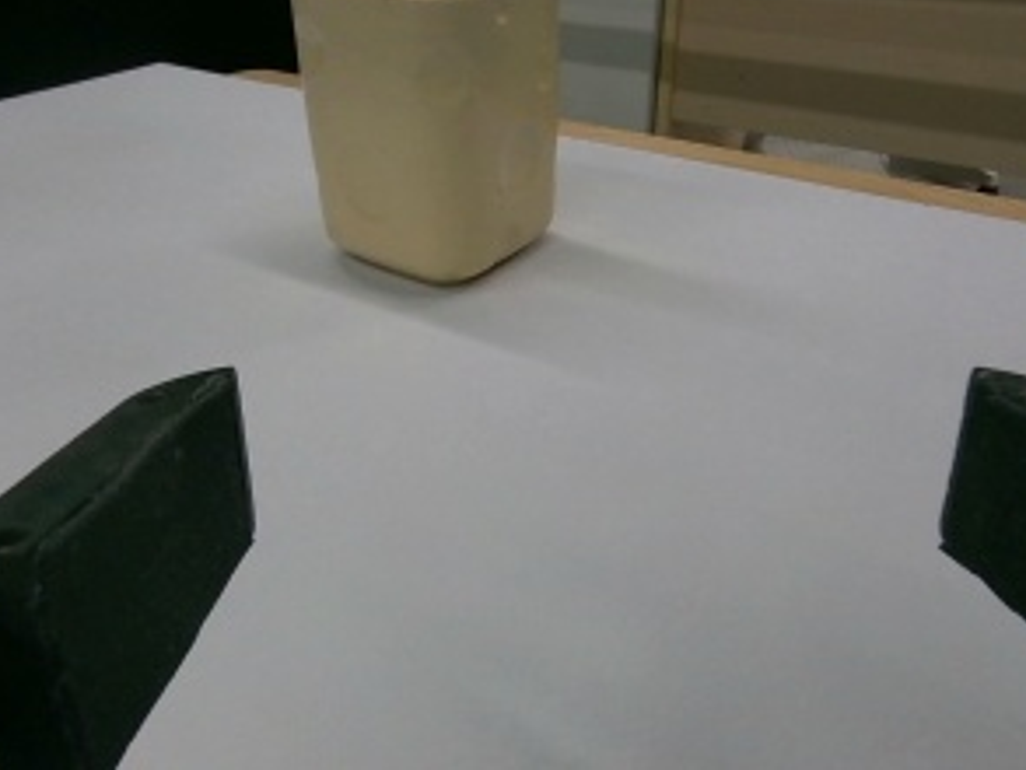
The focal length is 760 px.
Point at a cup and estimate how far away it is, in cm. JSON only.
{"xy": [428, 50], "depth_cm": 25.2}
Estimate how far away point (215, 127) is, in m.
0.497
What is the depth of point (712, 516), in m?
0.201
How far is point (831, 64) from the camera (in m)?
1.353
